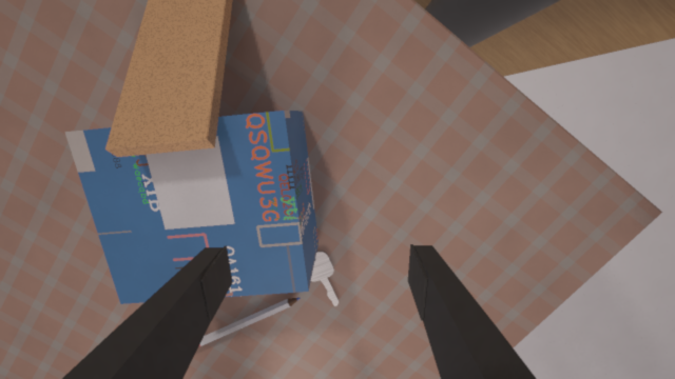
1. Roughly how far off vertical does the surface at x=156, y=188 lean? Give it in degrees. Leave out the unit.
90
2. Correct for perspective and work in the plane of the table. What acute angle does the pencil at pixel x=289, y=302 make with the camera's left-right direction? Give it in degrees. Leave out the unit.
27
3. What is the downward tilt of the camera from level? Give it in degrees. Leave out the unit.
75
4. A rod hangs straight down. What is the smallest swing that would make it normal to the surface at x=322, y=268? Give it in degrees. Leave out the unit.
0
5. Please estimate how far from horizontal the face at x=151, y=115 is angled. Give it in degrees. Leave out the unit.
37
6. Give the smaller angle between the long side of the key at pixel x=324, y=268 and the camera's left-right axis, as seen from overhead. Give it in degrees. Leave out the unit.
67
